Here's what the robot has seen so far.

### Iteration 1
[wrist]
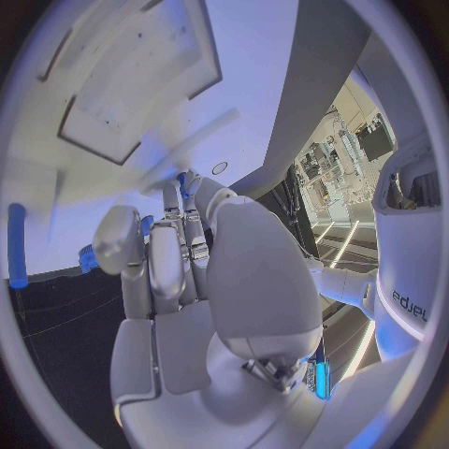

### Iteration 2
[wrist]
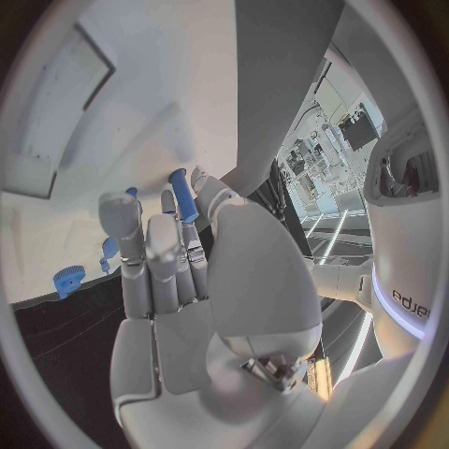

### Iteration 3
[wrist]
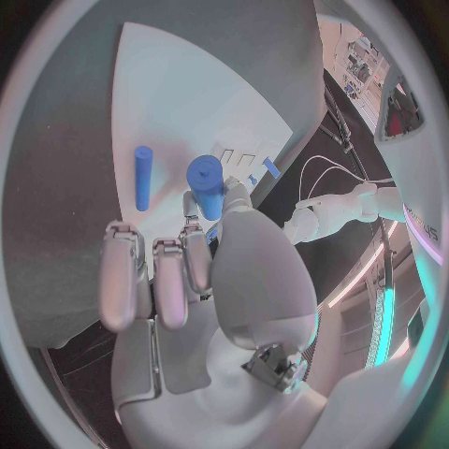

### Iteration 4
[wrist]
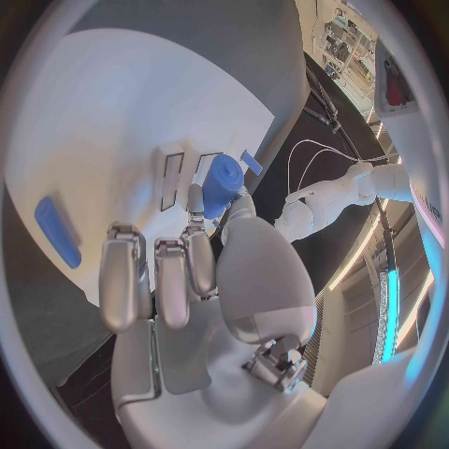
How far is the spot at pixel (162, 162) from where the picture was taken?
Around 3.7 inches
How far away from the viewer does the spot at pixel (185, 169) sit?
Around 4.6 inches
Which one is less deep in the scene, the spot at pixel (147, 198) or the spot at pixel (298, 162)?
The spot at pixel (147, 198)
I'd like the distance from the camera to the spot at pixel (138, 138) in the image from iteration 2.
Around 2.6 inches
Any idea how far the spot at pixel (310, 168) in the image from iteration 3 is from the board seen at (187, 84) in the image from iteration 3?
Around 30.6 inches
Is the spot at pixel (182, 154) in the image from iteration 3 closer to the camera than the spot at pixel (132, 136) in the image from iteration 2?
No
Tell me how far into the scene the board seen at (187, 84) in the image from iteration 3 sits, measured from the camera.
Around 2.8 inches
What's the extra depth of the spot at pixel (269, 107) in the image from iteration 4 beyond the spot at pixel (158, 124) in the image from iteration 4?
Around 4.5 inches
